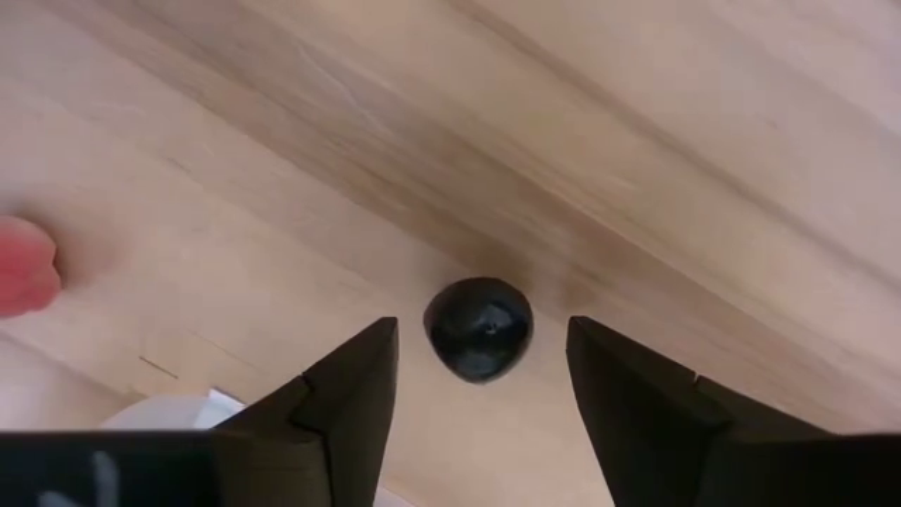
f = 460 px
- How far are you from the small dark ball? Measure from the fingertips. Use centimetres.
- 0.4 centimeters away.
